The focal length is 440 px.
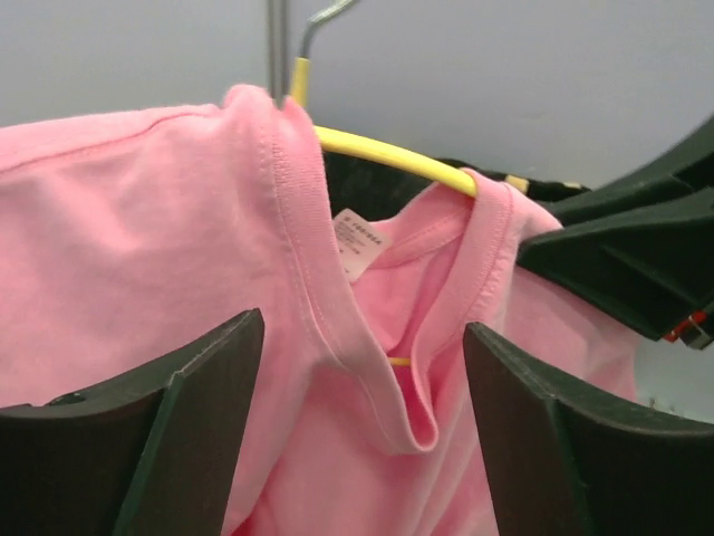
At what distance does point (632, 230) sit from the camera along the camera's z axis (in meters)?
0.180

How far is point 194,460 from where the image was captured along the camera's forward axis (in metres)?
0.093

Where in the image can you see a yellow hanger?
(391, 156)

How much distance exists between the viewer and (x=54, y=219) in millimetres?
160

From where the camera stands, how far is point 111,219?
16.1cm

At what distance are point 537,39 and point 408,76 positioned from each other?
7.58 inches

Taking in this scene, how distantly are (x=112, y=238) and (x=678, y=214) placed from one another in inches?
8.79

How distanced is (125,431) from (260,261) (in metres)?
0.102

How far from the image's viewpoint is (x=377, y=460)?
0.674 feet

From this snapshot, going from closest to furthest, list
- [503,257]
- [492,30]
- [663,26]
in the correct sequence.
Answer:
[503,257]
[663,26]
[492,30]

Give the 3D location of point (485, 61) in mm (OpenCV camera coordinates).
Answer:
(177, -304, 626)

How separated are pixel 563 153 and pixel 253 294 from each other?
59.9cm

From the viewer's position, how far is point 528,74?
60.8 centimetres

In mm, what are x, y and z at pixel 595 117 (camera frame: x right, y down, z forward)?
(318, -212, 593)

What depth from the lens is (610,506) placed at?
6.3 cm

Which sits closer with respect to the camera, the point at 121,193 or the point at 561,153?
the point at 121,193

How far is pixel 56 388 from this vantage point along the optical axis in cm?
17.0

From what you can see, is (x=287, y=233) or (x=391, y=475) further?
(x=391, y=475)
